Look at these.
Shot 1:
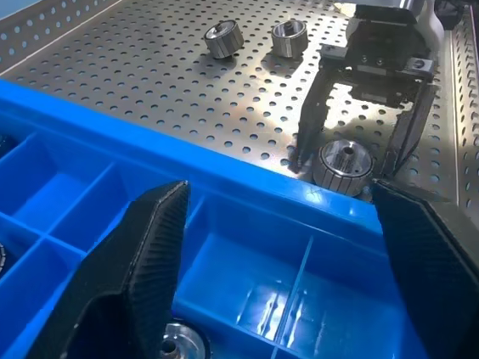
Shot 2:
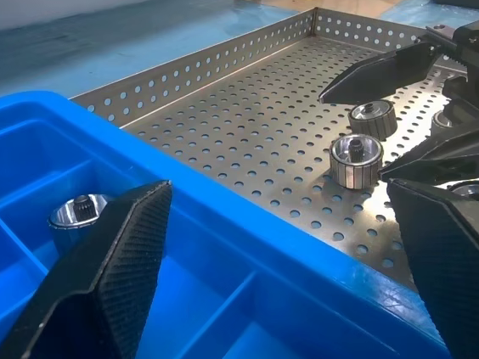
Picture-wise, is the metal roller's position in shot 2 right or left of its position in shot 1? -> right
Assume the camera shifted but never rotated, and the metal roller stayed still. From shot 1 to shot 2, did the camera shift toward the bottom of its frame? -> no
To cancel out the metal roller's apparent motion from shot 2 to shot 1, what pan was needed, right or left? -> left
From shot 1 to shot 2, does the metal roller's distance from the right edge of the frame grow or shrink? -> shrink
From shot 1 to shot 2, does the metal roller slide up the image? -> no
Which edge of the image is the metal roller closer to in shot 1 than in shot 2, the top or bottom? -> top
